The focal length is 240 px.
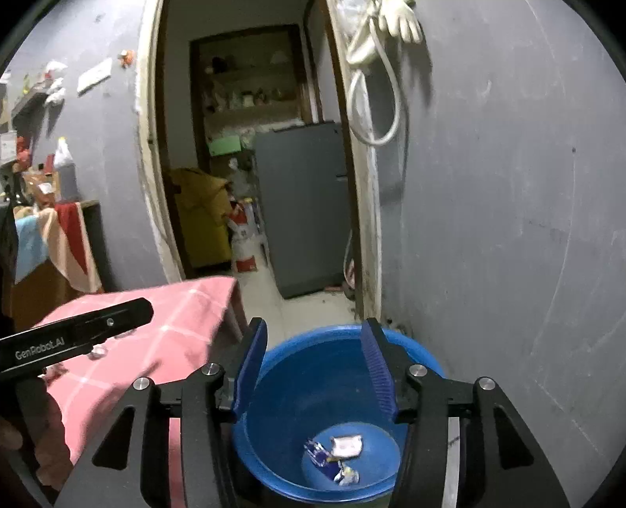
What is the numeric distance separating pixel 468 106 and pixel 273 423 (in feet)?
2.40

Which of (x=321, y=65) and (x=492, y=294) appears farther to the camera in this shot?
(x=321, y=65)

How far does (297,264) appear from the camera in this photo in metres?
1.22

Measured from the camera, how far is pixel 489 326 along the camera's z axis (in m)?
0.45

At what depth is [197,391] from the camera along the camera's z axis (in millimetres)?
59

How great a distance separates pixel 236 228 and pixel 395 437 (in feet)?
5.04

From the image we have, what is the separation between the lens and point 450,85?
0.40 meters

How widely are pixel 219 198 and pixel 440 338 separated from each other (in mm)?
1532

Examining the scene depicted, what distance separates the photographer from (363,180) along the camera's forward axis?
78.7cm

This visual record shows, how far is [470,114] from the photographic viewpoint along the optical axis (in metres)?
0.39

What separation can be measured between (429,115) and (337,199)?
2.204 feet

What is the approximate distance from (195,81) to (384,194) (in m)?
1.89

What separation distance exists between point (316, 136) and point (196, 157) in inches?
45.88

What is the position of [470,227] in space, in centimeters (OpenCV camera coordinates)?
(37.9, -6.7, 49.1)

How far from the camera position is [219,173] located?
169.7 centimetres

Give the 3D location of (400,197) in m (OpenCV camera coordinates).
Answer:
(0.307, -0.198, 0.795)

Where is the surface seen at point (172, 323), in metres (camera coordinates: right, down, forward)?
(-0.185, 0.090, 0.270)

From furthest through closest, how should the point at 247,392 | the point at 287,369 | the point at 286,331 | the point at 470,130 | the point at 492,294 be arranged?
the point at 286,331 > the point at 492,294 > the point at 470,130 > the point at 287,369 > the point at 247,392

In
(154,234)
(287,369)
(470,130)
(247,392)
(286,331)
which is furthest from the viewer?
(286,331)

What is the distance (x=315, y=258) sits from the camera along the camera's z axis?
1.23 metres

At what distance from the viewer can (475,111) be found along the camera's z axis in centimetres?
36.6

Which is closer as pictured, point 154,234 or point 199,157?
point 154,234

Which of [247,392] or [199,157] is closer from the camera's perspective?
[247,392]
